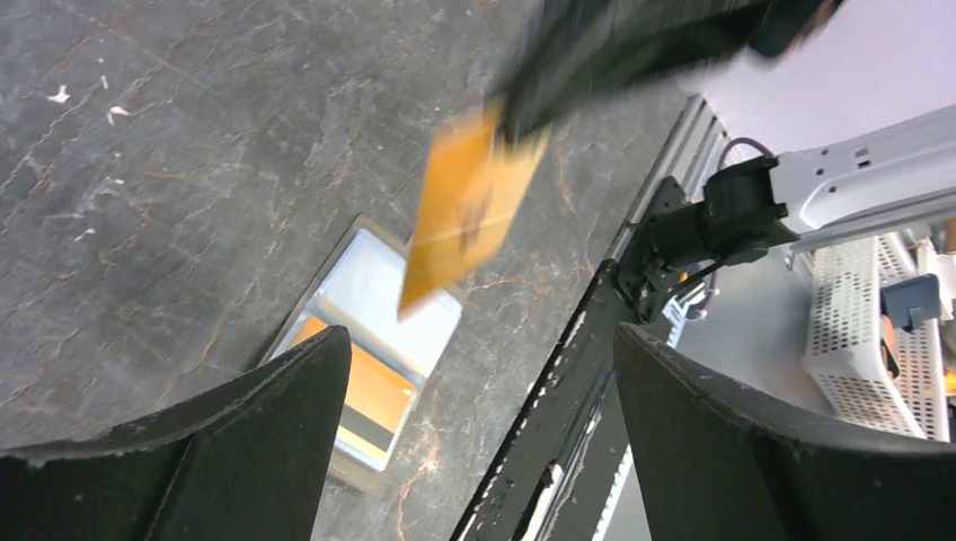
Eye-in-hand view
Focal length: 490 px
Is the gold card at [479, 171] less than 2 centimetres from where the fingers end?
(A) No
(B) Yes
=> A
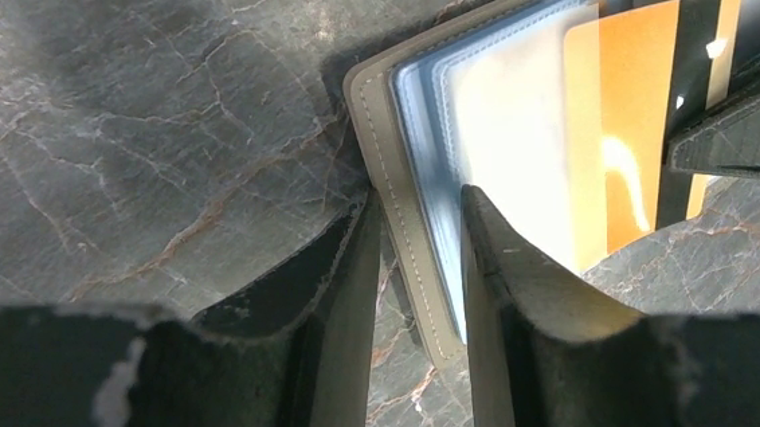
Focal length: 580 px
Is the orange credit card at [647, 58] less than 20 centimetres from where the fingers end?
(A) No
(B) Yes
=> B
